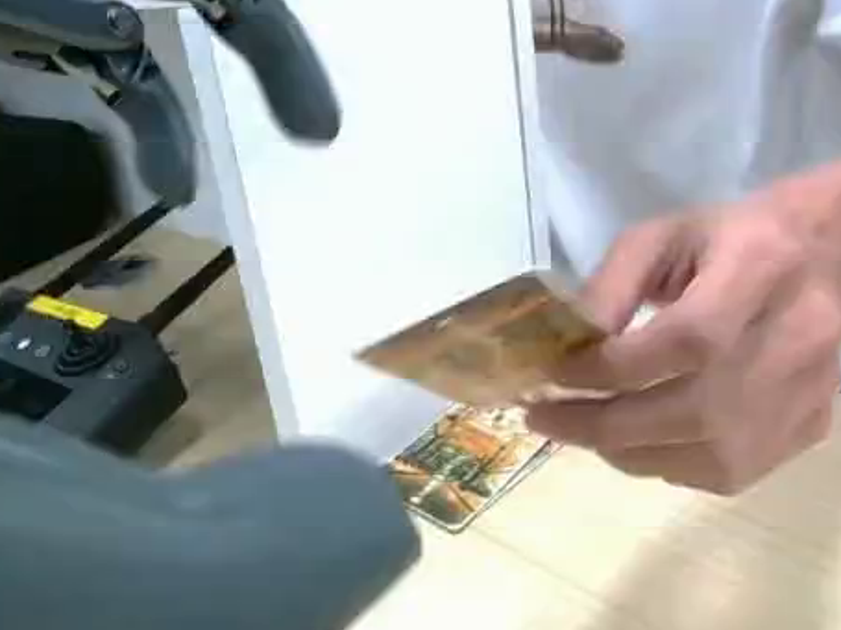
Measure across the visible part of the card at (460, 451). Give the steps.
Actual size: about 4.6 cm
Endpoints: (435, 423), (498, 495)
Size in pixels = sqrt((498 - 435)^2 + (495 - 423)^2) = 96 px
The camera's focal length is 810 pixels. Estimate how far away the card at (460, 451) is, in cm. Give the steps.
Depth = focal length * actual size / size in pixels = 810 * 4.6 / 96 = 38.8 cm
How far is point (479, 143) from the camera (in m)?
0.38
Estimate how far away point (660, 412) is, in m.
0.22
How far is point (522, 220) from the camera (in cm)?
41.1
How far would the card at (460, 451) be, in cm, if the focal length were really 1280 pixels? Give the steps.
Depth = focal length * actual size / size in pixels = 1280 * 4.6 / 96 = 61.3 cm
